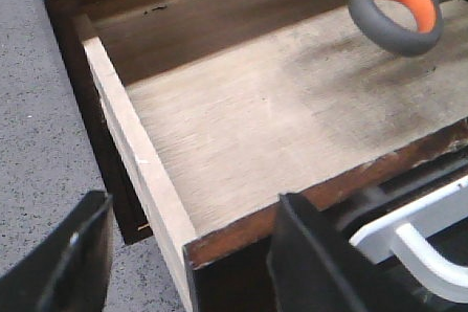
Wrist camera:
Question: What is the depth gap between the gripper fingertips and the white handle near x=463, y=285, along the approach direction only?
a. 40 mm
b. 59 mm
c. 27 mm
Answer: a

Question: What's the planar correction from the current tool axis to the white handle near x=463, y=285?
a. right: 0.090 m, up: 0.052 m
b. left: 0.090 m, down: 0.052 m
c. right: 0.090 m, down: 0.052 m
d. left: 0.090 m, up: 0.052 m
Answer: c

